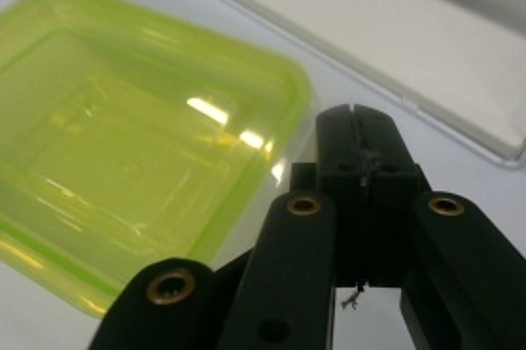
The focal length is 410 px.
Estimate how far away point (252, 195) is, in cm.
18.4
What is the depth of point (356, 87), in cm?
22.4
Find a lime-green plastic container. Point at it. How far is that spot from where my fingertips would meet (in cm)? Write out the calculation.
Where the fingertips would meet: pixel (342, 146), depth: about 11.2 cm
Lime-green plastic container: pixel (105, 120), depth: about 20.9 cm
Ahead = object depth - fingertip depth = 20.9 - 11.2 = 9.7 cm
Right of the fingertips: about -11.3 cm
Down from the fingertips: about -0.8 cm
Distance = sqrt(ahead^2 + right^2 + down^2) = sqrt(9.7^2 + (-11.3)^2 + (-0.8)^2) = 14.9 cm
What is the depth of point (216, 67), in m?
0.23
